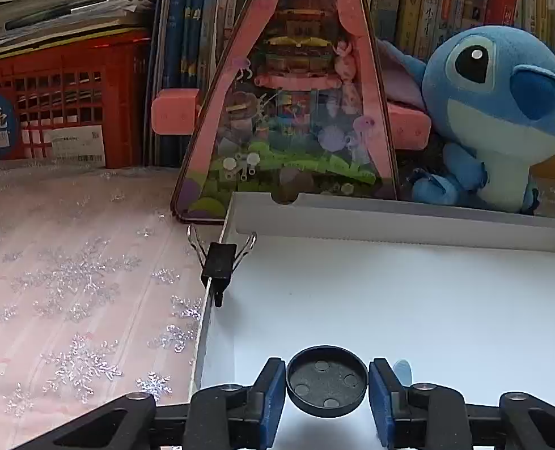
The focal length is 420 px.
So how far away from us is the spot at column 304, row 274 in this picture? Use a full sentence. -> The distance between the camera and the spot at column 304, row 274 comes out to 10.8 inches.
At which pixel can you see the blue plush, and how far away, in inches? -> column 498, row 108, 11.3 inches
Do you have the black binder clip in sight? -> Yes
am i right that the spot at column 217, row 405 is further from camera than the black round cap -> No
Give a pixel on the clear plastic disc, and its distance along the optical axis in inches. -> The camera can't see the clear plastic disc from here.
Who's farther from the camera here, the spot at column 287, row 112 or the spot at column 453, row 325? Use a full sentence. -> Comparing the spot at column 287, row 112 with the spot at column 453, row 325, the object at greater depth is the spot at column 287, row 112.
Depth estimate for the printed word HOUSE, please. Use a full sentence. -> I'd need a view that shows the printed word HOUSE, and this one doesn't.
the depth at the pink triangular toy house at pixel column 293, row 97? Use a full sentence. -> In camera coordinates, the pink triangular toy house at pixel column 293, row 97 has a depth of 12.1 inches.
